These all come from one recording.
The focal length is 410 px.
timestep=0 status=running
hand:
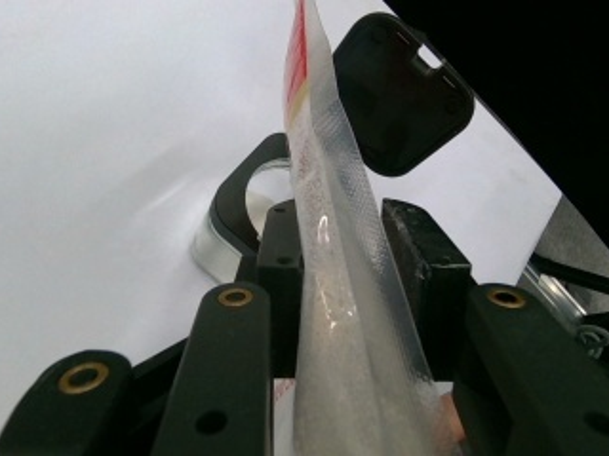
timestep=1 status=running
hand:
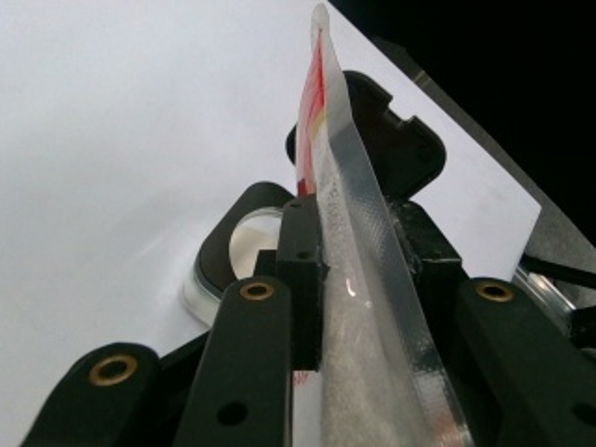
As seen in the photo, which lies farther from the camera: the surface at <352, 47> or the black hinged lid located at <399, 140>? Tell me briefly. The surface at <352, 47>, I'd say.
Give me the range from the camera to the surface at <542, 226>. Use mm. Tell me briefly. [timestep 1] It's 1413 millimetres away.
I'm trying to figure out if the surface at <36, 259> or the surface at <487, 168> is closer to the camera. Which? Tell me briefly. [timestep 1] It's the surface at <36, 259>.
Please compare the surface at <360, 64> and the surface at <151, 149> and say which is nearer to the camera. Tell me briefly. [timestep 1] Going with the surface at <151, 149>.
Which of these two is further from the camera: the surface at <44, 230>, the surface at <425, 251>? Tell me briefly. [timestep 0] That would be the surface at <44, 230>.
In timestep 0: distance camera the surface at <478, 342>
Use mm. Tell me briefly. That's 70 millimetres.
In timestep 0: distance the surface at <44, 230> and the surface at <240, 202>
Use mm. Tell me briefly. Around 128 millimetres, point to point.
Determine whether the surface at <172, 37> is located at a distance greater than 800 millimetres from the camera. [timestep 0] No
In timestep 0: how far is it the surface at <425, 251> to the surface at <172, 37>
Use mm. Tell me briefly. It's about 315 millimetres.
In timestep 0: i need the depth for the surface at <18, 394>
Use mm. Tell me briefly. Roughly 215 millimetres from the viewpoint.
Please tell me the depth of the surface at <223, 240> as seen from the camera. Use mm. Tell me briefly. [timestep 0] About 218 millimetres from the camera.
